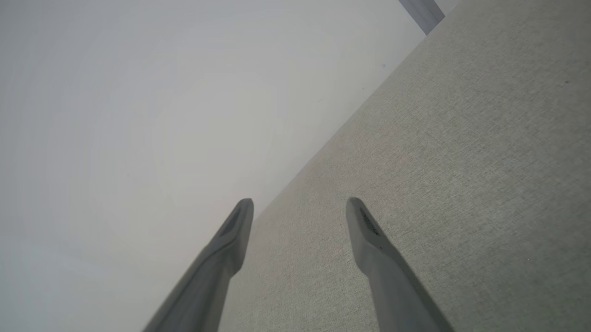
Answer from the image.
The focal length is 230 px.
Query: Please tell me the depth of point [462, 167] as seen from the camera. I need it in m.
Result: roughly 0.183 m
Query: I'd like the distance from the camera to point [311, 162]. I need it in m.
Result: roughly 0.434 m
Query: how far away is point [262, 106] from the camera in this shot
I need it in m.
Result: roughly 0.570 m
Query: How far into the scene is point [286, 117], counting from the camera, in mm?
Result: roughly 589 mm
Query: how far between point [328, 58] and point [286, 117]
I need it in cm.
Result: roughly 17.1 cm
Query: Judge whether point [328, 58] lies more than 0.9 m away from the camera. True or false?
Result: false
